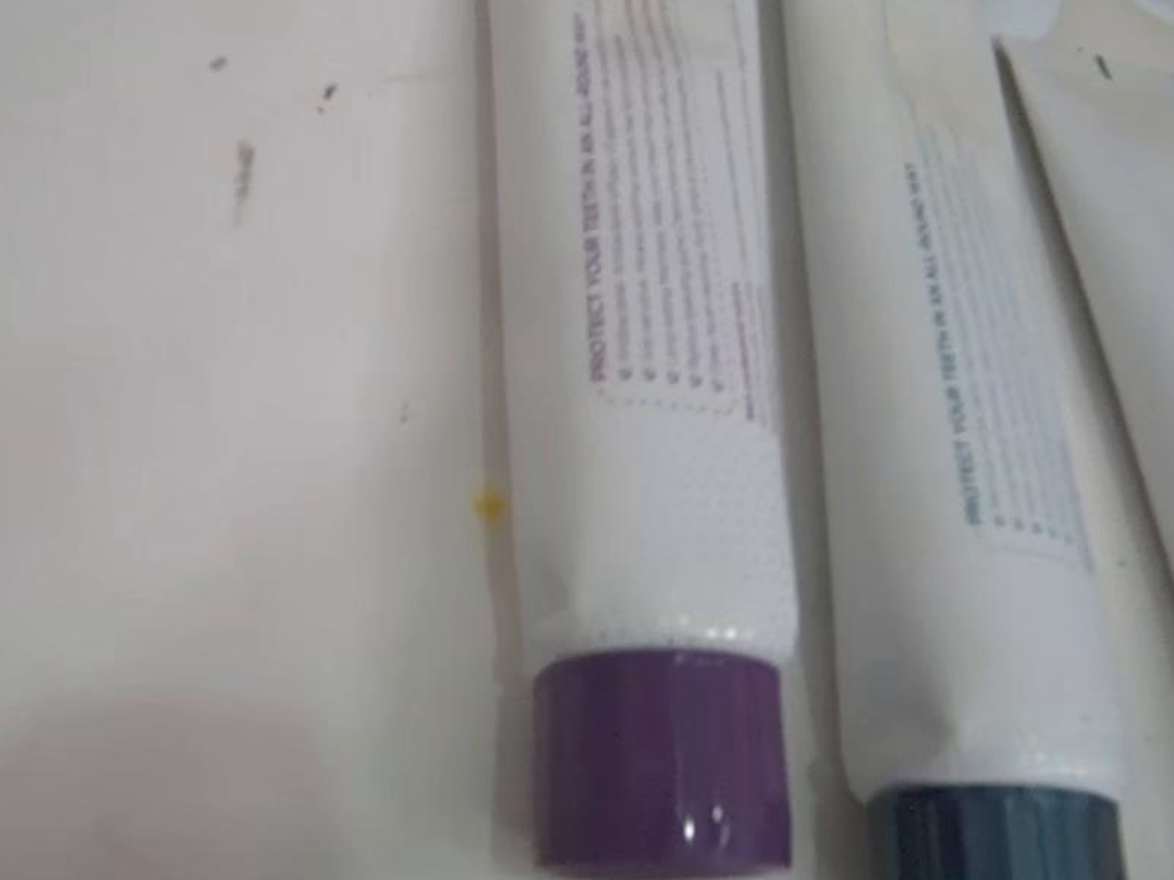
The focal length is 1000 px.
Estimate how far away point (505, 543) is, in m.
0.129
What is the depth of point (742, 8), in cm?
15.1
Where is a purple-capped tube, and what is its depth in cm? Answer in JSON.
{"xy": [630, 232], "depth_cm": 12.3}
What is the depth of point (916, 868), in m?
0.118
